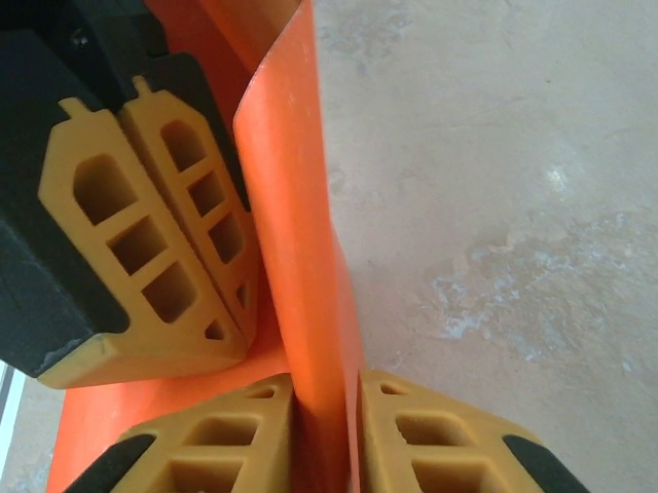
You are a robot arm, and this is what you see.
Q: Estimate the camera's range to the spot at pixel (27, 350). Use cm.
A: 7.6 cm
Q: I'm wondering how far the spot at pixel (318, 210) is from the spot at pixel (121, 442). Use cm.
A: 4.8 cm
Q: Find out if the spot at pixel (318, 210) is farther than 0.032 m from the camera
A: yes
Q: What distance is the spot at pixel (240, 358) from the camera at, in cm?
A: 9.6 cm
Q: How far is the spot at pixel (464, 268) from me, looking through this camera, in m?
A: 0.264 m
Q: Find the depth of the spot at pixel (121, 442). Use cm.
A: 6.3 cm
